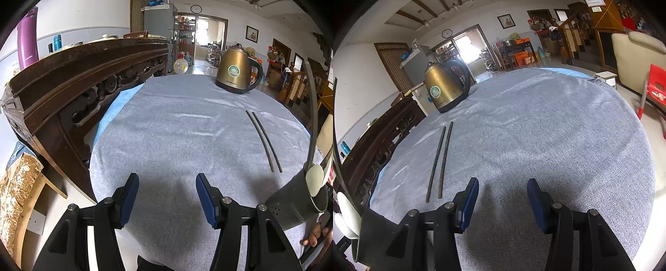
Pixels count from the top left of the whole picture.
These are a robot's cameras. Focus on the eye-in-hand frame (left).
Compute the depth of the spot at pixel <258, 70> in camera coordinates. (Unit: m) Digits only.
0.392

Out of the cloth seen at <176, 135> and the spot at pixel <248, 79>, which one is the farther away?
spot at pixel <248, 79>

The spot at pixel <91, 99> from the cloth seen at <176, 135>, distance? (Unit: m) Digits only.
0.234

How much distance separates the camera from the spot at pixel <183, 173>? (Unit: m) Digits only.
0.200

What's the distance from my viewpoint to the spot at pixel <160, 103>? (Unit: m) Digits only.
0.355

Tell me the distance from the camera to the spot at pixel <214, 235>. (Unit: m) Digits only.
0.130

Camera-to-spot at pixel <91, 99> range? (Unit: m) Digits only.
0.275

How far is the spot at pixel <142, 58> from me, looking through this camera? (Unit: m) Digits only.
0.466

